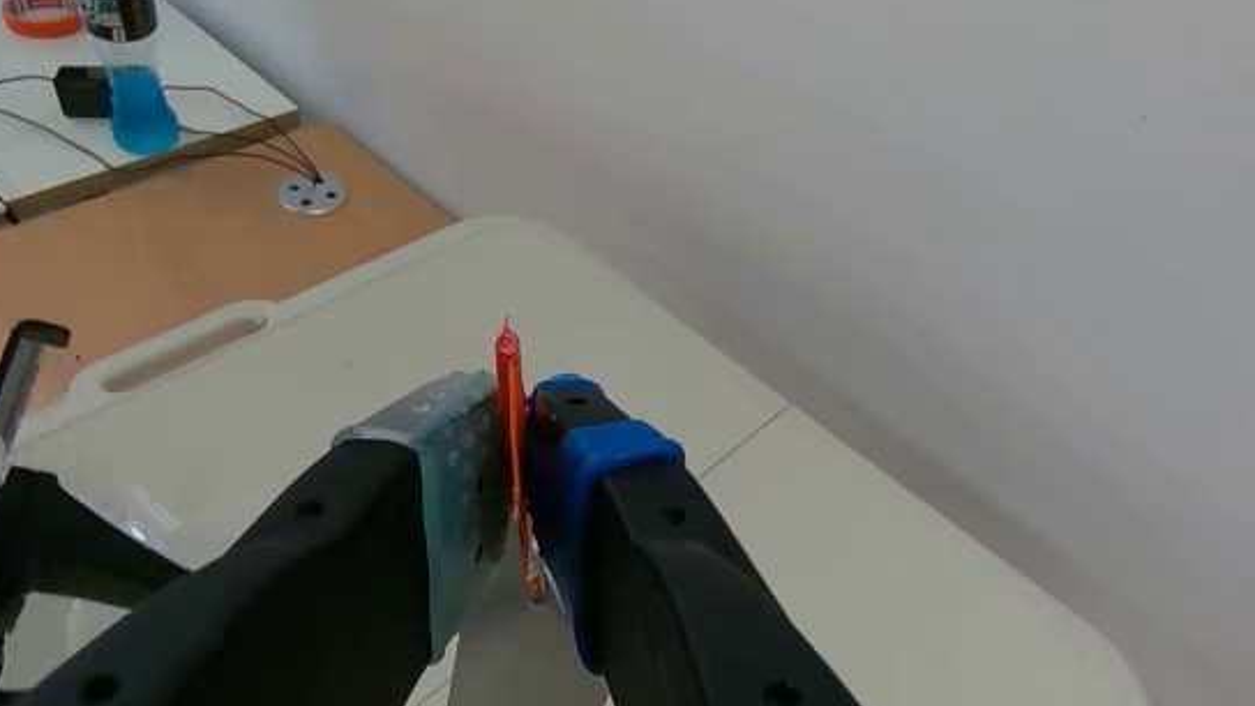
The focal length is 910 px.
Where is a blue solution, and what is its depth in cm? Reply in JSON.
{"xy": [144, 125], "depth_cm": 98.5}
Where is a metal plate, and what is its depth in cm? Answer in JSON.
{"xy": [307, 197], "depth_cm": 99.7}
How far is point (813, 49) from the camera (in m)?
0.622
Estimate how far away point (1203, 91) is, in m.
0.477
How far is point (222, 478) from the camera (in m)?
0.491
